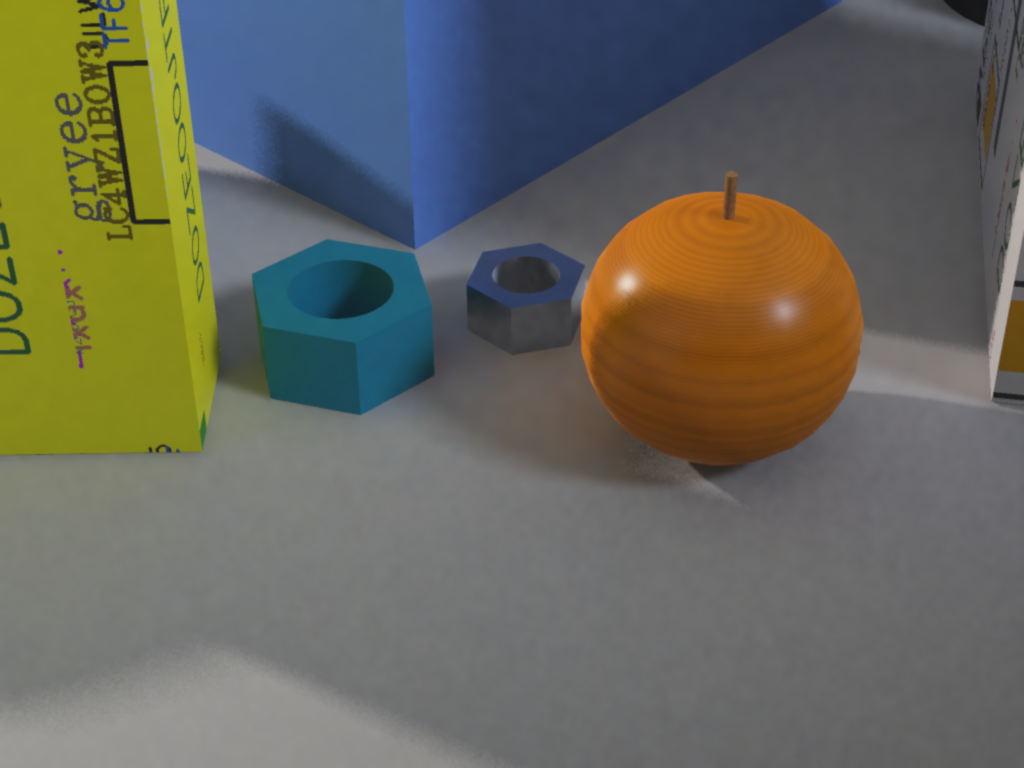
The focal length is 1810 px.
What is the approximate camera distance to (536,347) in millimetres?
430

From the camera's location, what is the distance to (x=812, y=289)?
365 mm

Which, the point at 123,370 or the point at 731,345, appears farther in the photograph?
the point at 123,370

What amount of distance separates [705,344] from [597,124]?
162 mm

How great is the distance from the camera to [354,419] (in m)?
0.410

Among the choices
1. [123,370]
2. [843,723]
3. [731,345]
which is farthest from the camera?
[123,370]

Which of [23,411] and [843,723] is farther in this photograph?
[23,411]

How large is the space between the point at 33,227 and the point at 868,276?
208 millimetres

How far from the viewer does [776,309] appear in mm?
361

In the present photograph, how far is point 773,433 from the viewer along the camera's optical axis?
1.219 feet

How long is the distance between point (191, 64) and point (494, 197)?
9.3 cm

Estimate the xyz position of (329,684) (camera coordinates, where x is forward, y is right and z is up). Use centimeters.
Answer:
(34.4, -3.5, -5.7)

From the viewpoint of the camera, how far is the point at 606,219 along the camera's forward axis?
47.9 centimetres

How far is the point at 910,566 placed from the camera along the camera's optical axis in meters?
0.369

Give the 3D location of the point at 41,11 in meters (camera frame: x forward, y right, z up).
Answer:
(0.337, -0.088, 0.069)

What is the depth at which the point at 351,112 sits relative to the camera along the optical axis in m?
0.459

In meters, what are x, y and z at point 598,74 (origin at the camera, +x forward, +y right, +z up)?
(0.499, 0.024, 0.085)

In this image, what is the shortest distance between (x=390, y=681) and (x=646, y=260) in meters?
0.100

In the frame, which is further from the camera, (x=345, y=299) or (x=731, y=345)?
(x=345, y=299)

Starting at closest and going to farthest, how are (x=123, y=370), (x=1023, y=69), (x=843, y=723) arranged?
(x=843, y=723) < (x=123, y=370) < (x=1023, y=69)

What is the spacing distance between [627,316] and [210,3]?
174 mm

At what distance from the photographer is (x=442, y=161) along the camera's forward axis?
0.462 metres

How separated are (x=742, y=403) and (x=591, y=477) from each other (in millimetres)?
44
